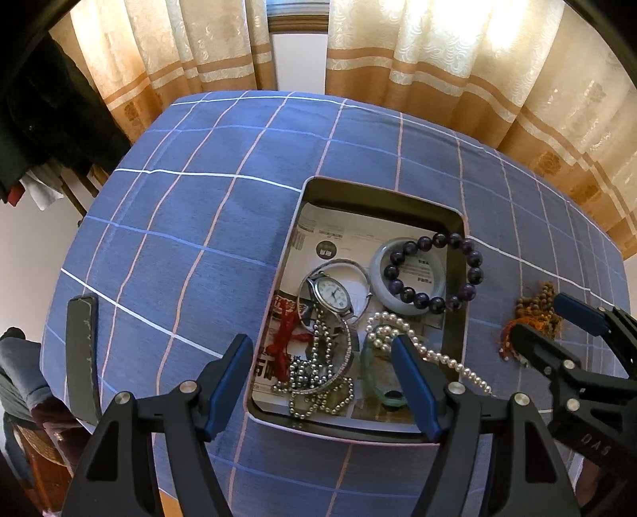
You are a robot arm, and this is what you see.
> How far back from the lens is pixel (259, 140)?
10.8in
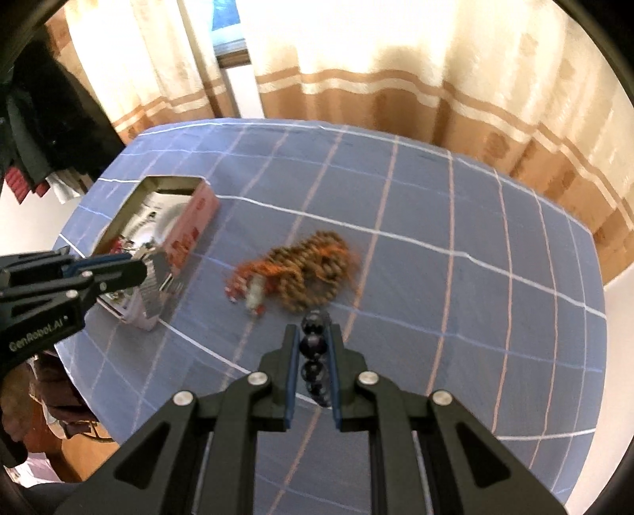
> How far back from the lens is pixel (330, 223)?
10.7in
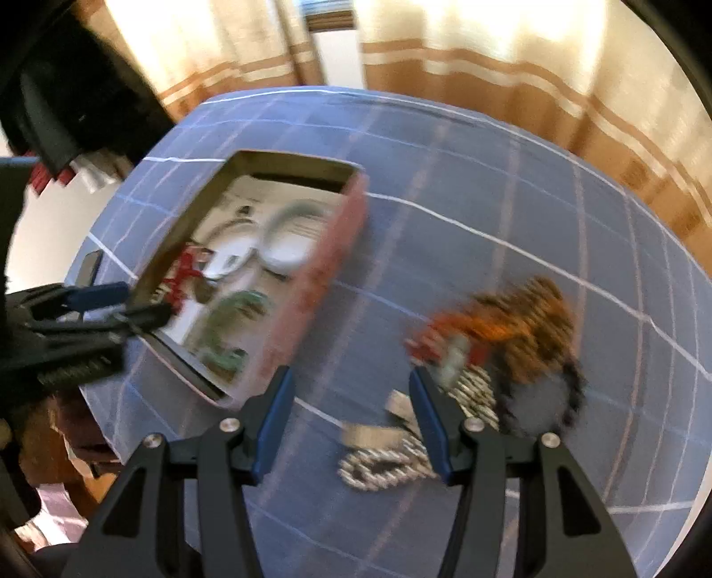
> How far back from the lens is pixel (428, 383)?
3.8in
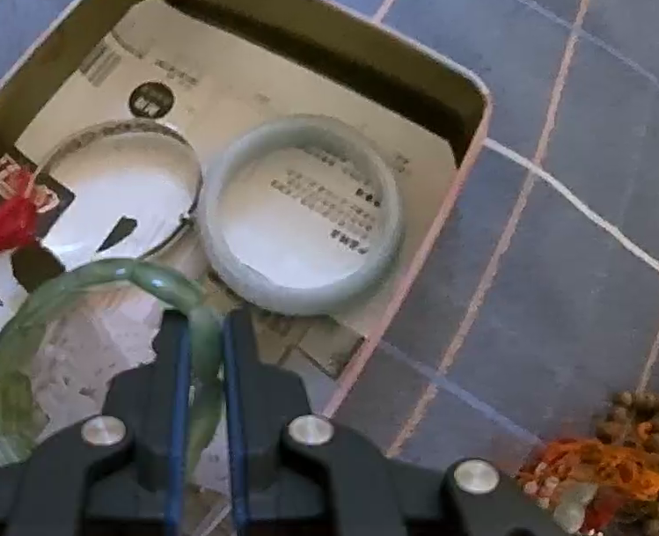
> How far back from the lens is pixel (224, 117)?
8.1in
